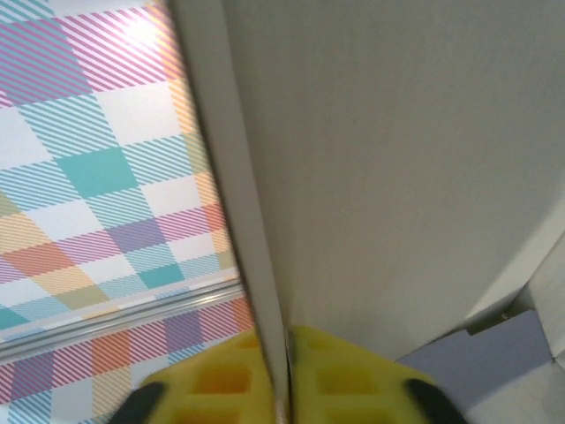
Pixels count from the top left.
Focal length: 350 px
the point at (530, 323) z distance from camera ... 16 centimeters
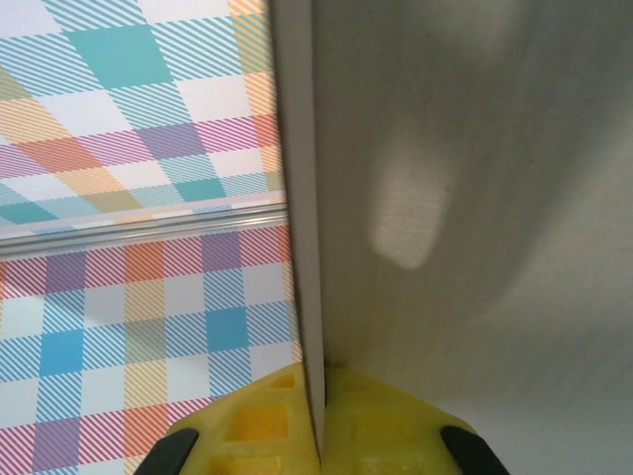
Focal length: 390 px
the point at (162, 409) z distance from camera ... 78 centimeters
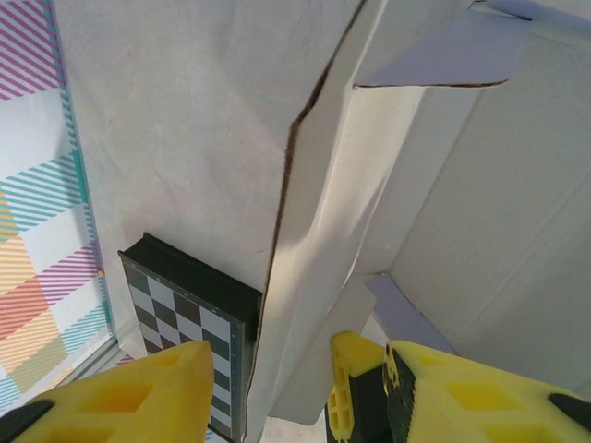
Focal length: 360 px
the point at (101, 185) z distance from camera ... 45 centimeters
